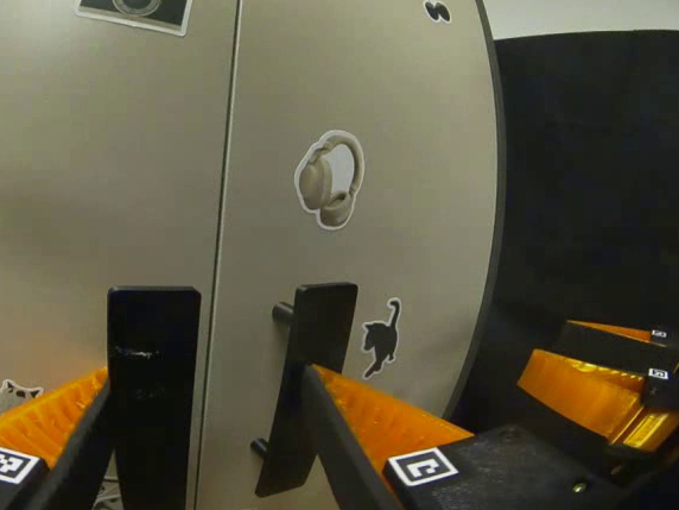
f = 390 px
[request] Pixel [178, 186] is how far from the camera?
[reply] 13.6 cm
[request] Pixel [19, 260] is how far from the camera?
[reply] 9.9 cm
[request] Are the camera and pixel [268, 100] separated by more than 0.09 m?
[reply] yep
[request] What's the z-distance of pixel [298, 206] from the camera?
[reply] 17.6 cm
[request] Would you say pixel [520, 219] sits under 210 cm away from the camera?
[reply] yep
